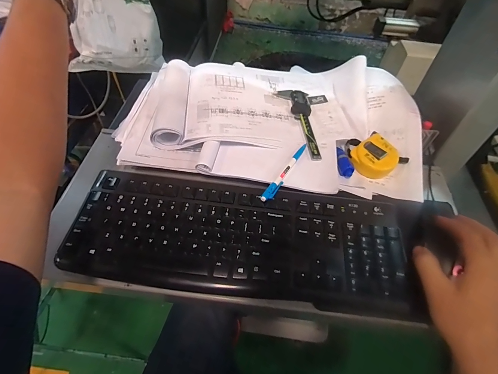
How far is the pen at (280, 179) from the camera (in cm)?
39.4
